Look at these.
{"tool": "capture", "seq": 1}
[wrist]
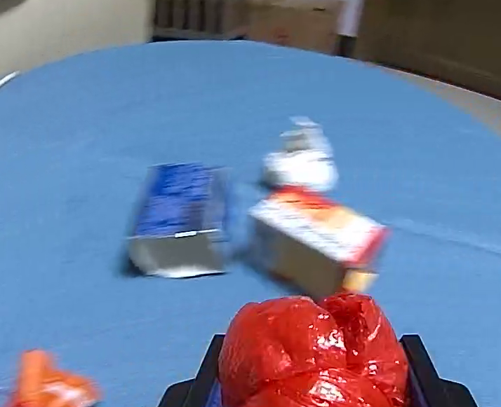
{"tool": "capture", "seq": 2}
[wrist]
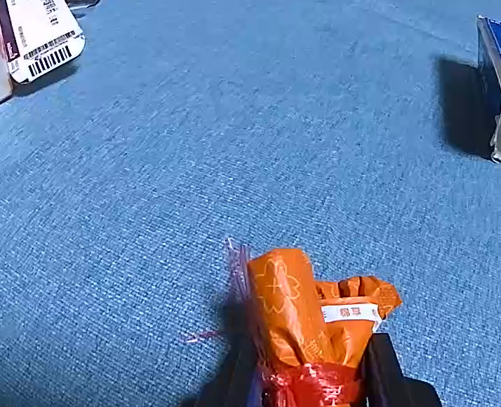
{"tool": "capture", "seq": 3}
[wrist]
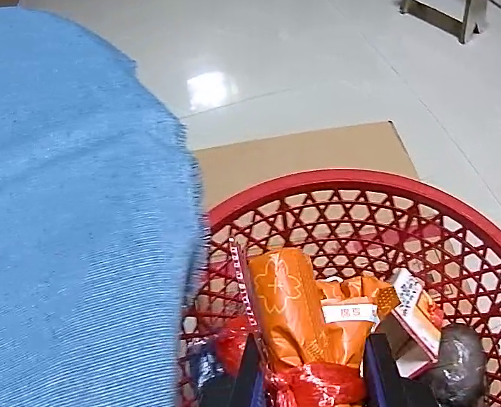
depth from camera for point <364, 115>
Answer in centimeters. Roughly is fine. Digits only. 109
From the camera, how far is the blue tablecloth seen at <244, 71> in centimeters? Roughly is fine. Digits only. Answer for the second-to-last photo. 22
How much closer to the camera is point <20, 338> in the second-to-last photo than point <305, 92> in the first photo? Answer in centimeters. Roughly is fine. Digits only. 44
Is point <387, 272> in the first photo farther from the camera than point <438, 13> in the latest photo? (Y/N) N
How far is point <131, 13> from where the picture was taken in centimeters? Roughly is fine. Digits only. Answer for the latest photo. 159
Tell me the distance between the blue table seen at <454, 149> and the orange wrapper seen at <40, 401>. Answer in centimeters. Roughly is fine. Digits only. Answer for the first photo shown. 49
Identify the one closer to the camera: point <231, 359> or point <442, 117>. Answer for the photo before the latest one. point <231, 359>
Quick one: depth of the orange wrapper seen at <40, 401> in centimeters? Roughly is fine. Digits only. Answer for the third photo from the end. 20
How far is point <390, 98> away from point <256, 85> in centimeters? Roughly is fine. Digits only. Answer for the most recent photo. 38
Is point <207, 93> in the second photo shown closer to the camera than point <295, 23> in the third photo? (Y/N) Y
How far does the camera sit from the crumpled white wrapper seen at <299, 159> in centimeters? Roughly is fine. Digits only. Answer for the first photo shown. 37
